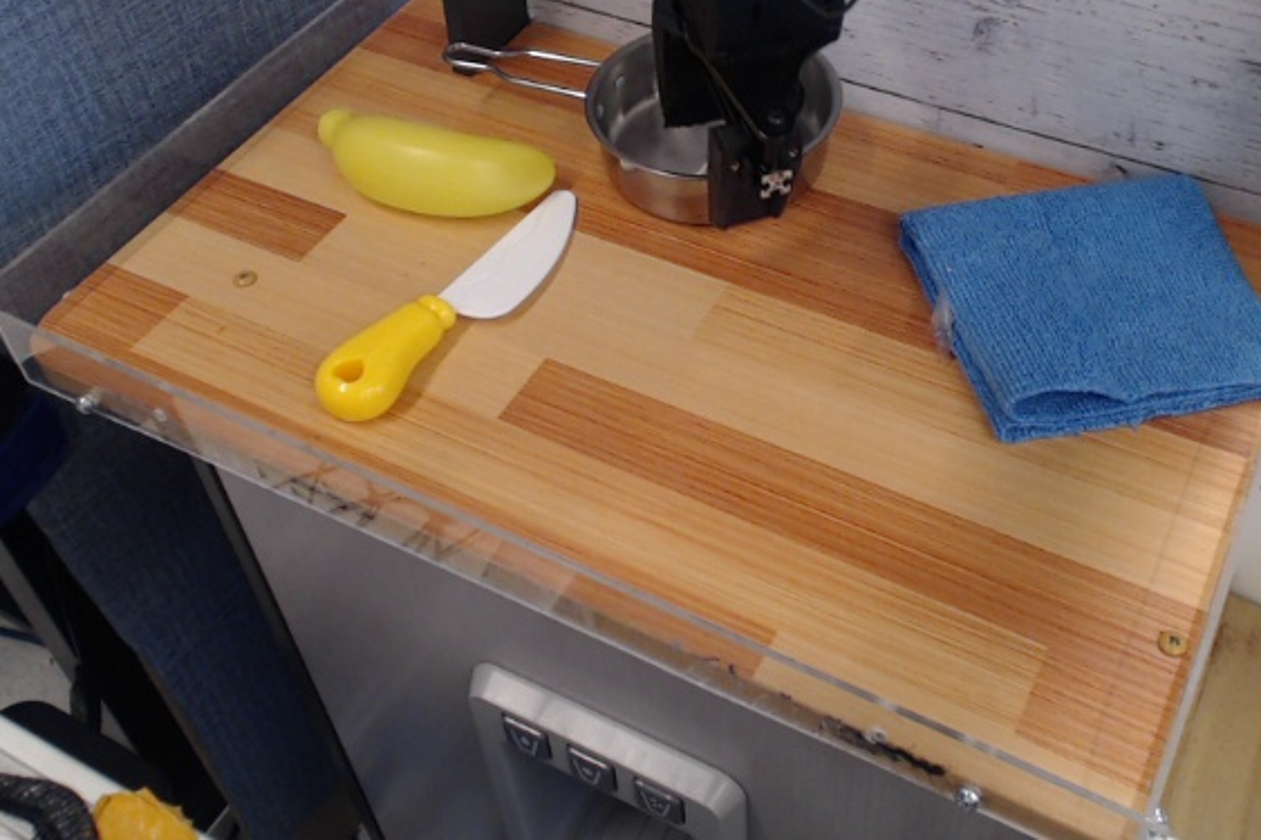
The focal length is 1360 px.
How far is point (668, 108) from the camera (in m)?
0.502
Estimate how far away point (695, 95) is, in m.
0.502
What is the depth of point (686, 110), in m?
0.506
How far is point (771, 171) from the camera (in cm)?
43.0
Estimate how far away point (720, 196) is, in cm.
45.2
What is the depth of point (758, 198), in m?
0.469
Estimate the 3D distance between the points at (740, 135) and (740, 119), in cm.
1.2
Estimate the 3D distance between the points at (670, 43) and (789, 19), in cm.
6.1
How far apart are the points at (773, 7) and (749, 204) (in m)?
0.074
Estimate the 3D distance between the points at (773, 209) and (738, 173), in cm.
3.8
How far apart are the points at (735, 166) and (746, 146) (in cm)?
0.9
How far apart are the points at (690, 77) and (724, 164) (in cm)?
6.9
